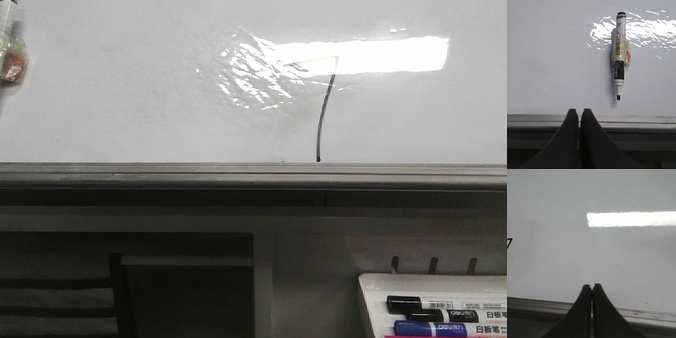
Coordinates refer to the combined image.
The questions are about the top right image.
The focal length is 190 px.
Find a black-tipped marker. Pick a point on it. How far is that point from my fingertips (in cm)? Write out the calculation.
Where the fingertips would meet: pixel (579, 122), depth ≈ 11.6 cm
Black-tipped marker: pixel (620, 56), depth ≈ 28.5 cm
Forward = object depth − fingertip depth = 28.5 − 11.6 = 16.9 cm
Right of the fingertips ≈ 6.0 cm
Down from the fingertips ≈ -5.0 cm
Straight-line distance = √(forward² + right² + down²) = √(16.9² + 6.0² + (-5.0)²) = 18.6 cm
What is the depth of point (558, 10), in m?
0.335
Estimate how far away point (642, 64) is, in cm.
30.9
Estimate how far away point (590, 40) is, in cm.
32.0
